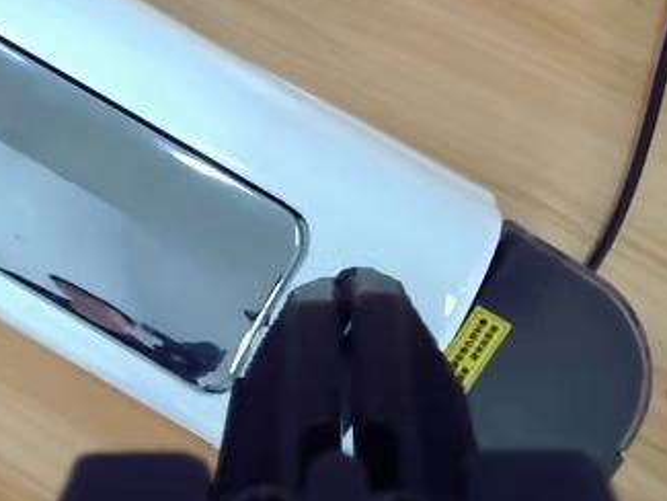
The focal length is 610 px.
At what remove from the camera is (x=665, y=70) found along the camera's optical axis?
0.334m

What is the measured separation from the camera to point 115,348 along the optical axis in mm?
153

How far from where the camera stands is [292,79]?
361 mm

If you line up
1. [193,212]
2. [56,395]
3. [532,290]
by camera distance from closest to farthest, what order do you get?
[193,212], [532,290], [56,395]

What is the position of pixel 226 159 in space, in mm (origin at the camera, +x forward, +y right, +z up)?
(149, -26, 22)

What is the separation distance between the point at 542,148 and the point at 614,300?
18.1cm

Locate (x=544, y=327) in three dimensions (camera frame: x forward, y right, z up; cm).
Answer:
(18.5, 6.5, -2.4)

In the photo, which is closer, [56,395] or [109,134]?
[109,134]

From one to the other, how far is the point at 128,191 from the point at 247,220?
2.9 cm

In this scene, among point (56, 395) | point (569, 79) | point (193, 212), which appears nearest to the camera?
point (193, 212)

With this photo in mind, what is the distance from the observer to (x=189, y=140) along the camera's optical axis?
5.87 inches

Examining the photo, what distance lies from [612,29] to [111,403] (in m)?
0.365

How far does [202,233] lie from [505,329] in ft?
0.322

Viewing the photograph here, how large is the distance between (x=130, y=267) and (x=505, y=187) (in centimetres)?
25.3

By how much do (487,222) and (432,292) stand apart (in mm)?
29

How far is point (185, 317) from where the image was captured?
0.478 feet

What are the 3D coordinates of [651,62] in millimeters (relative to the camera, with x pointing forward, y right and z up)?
(337, 170, 100)

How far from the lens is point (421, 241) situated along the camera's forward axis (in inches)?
5.87

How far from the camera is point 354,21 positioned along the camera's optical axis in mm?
355

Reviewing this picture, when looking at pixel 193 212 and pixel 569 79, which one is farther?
pixel 569 79

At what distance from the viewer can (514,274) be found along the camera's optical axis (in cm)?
18.5

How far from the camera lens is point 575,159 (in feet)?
1.127

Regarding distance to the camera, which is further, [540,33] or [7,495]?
[7,495]
